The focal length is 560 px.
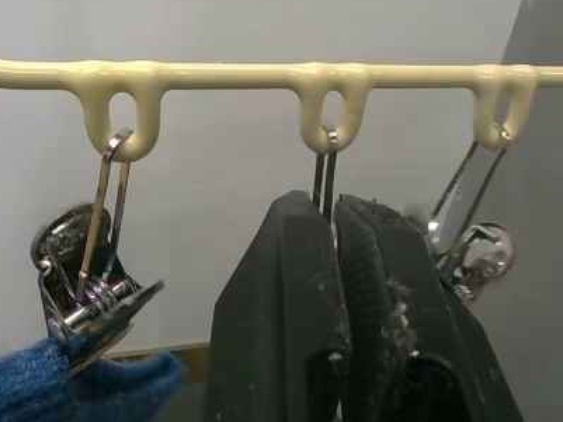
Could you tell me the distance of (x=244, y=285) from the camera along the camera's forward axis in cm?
7.4

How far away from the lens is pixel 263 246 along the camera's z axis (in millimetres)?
81

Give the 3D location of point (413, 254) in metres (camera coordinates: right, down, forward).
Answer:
(0.018, 0.006, 0.077)

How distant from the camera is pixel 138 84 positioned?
0.107m

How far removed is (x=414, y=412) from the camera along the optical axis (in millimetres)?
66

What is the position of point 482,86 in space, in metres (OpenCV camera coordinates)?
(0.045, -0.028, 0.122)

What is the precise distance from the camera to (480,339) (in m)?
0.069

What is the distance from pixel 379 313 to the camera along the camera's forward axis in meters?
0.070

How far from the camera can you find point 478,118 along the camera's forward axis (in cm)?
13.1

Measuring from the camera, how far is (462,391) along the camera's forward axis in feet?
0.203

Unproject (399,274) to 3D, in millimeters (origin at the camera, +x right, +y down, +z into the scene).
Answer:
(16, 8, 73)

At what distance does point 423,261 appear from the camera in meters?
0.076
